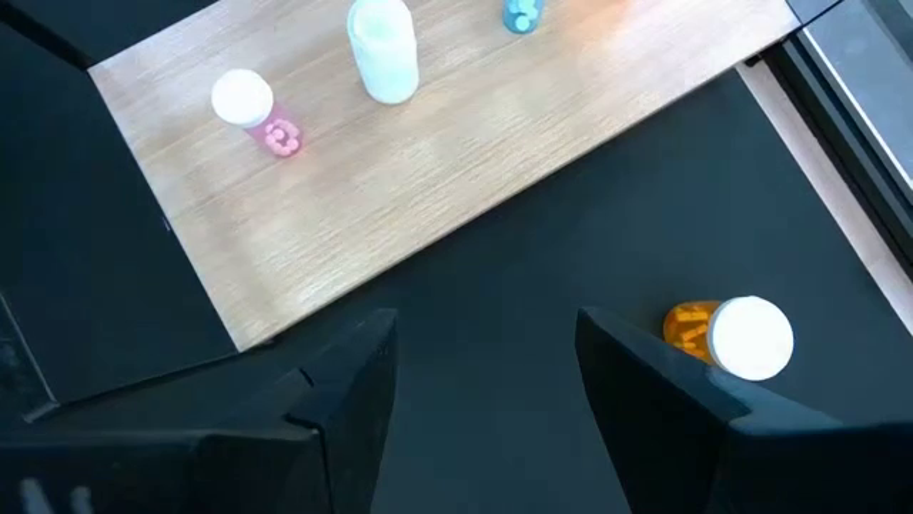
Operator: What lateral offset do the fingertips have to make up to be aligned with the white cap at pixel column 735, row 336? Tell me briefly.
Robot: 14.3 cm to the right, approximately.
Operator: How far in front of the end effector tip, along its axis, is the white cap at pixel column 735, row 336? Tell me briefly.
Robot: Close to 12.4 cm.
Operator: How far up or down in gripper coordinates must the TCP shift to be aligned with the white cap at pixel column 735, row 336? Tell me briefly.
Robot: Move the gripper 7.2 cm down.
